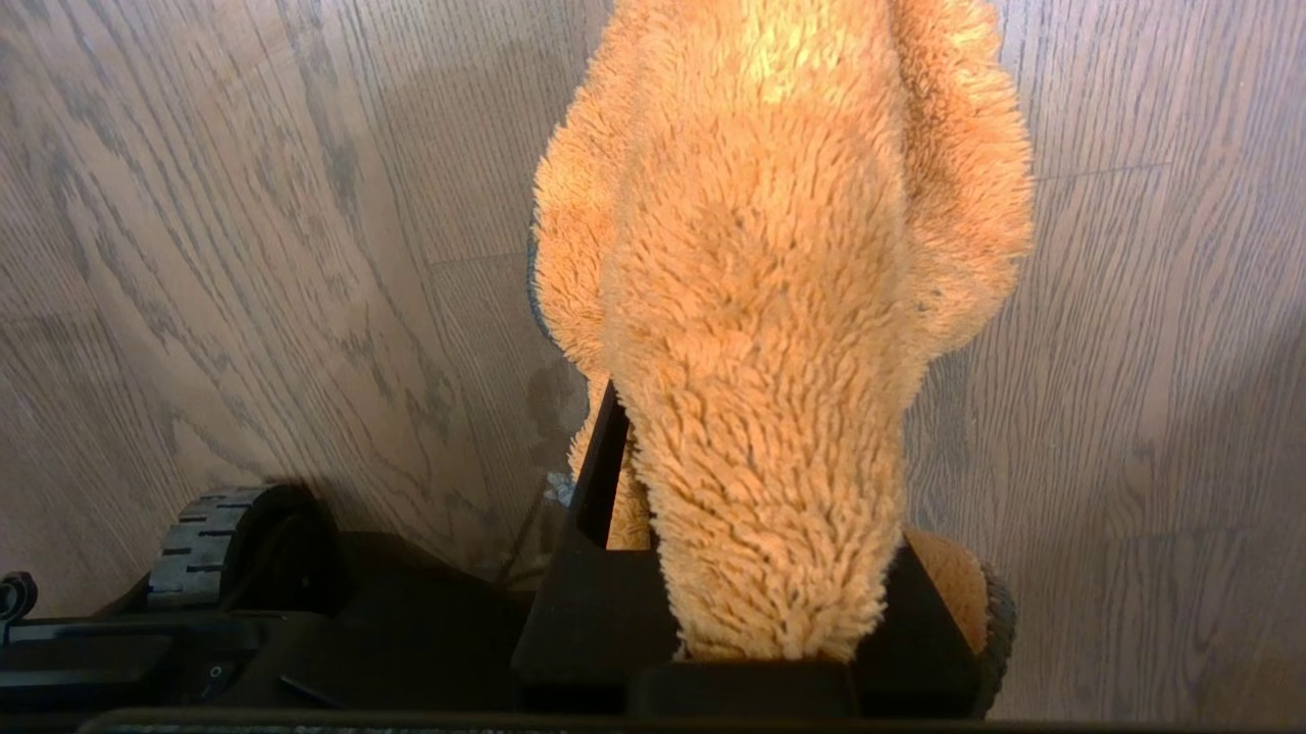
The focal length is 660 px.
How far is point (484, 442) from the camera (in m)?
0.525
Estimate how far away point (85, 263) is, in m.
0.469
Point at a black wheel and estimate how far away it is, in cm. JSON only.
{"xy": [215, 536], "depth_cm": 44.3}
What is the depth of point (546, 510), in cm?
54.8
